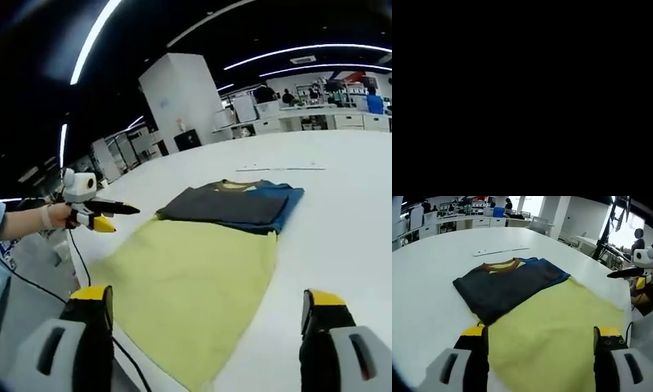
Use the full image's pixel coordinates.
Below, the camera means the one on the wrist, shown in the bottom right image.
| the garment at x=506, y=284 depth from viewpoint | 10.5 inches |
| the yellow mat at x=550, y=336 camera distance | 7.4 inches |
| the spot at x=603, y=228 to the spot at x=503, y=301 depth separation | 101.4 inches |
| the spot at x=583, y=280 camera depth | 14.2 inches |
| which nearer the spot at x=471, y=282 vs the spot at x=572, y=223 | The spot at x=471, y=282 |
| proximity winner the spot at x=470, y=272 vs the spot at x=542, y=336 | The spot at x=542, y=336 |
